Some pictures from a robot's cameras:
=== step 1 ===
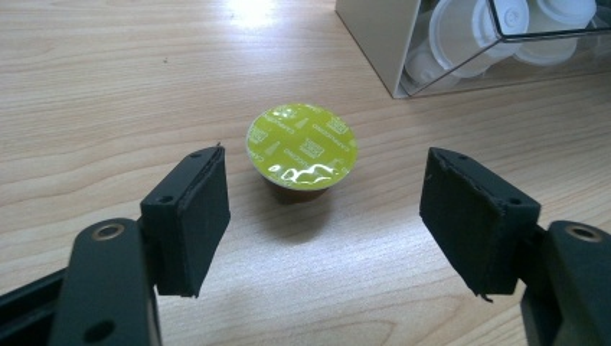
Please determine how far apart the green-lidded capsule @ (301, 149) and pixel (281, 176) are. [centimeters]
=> 1.8 centimetres
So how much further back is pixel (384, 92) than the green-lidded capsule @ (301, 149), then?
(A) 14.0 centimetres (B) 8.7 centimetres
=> B
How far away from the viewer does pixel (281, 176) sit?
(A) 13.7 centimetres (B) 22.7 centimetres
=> A
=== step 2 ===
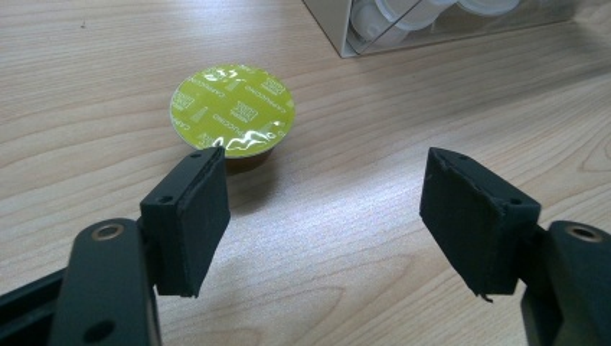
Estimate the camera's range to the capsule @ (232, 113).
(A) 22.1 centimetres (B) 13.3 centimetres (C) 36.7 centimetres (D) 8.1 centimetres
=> B
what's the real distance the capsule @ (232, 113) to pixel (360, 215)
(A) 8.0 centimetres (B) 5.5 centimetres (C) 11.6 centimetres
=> A
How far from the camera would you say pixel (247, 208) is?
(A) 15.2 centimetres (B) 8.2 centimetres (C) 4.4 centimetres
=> A
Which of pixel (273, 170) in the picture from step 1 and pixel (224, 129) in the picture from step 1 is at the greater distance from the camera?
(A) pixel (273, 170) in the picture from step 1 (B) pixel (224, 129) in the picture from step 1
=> B
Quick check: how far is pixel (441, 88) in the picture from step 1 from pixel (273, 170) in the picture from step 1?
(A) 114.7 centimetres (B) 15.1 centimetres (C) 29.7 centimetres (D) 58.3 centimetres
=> B
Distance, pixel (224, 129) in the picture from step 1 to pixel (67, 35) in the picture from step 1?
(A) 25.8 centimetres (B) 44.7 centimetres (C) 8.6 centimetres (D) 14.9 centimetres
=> D
